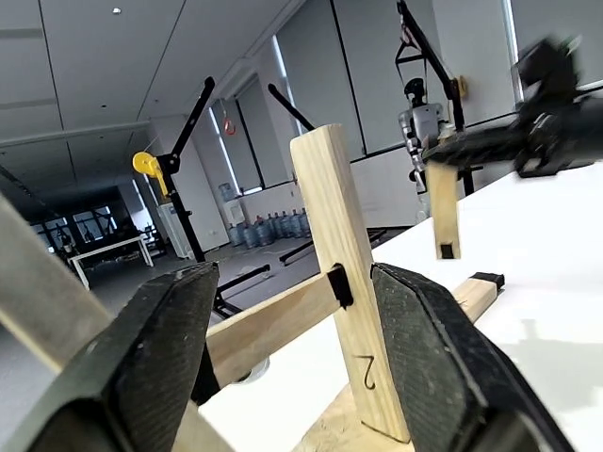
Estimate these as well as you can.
**Question:** Which sits closer to the camera, point (80, 320) or point (283, 427), in this frame?
(A) point (80, 320)
(B) point (283, 427)
**Answer:** (A)

**Question:** i need the depth for point (542, 317)
(A) 142 mm
(B) 298 mm
**Answer:** (B)

**Question:** So how far away from us is point (405, 409) in this picture?
(A) 36 mm
(B) 152 mm
(C) 74 mm
**Answer:** (C)

**Question:** farther from camera: point (170, 294) than point (563, 323)?
(A) Yes
(B) No
**Answer:** (B)

**Question:** Depth of point (485, 339) from the viewer?
(A) 101 mm
(B) 58 mm
(C) 19 mm
(D) 33 mm
**Answer:** (B)

**Question:** Please give distance of point (563, 323) from point (170, 294).
(A) 366 mm
(B) 157 mm
(C) 240 mm
**Answer:** (A)

